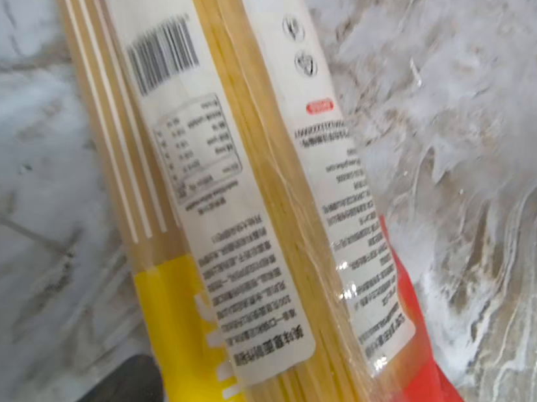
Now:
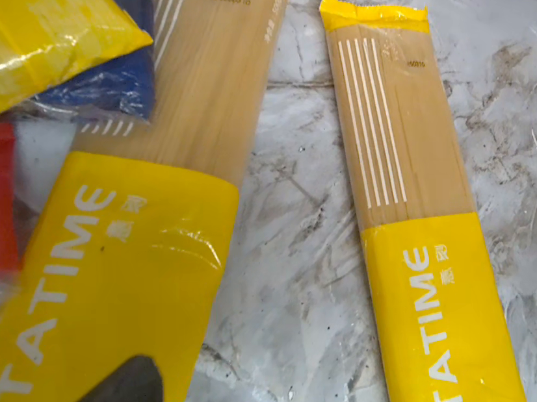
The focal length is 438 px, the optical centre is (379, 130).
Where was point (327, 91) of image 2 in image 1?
[67, 66]
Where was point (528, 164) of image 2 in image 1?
[406, 108]
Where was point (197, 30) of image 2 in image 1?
out of view
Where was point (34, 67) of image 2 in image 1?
out of view
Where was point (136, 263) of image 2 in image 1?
out of view
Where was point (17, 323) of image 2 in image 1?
out of view
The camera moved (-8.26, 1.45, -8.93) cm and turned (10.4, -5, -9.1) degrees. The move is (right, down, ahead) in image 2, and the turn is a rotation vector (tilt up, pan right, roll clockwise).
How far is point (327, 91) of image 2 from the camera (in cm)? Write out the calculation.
Match in image 1: (67, 66)
Lens distortion: small
With the camera's turn undone = (67, 66) rotated by (-10.4, 5, 9.1) degrees = (133, 105)
Parallax in x = 133 − 327 = -194 px
Pixels from centre = 133 − 379 = -246 px
Depth = (focal length × move right − pixels from centre × move ahead) / parallax = (438 × (-8.26) − (-246) × (-8.93)) / (-194) = (-3617.88 − 2196.78) / (-194) = -5814.66 / (-194) = 30.0 cm
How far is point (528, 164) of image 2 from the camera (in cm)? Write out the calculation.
Match in image 1: (406, 108)
Lens distortion: small
With the camera's turn undone = (406, 108) rotated by (-10.4, 5, 9.1) degrees = (442, 195)
Parallax in x = 442 − 528 = -86 px
Pixels from centre = 442 − 379 = 63 px
Depth = (focal length × move right − pixels from centre × move ahead) / parallax = (438 × (-8.26) − 63 × (-8.93)) / (-86) = (-3617.88 − (-562.59)) / (-86) = -3055.29 / (-86) = 35.5 cm
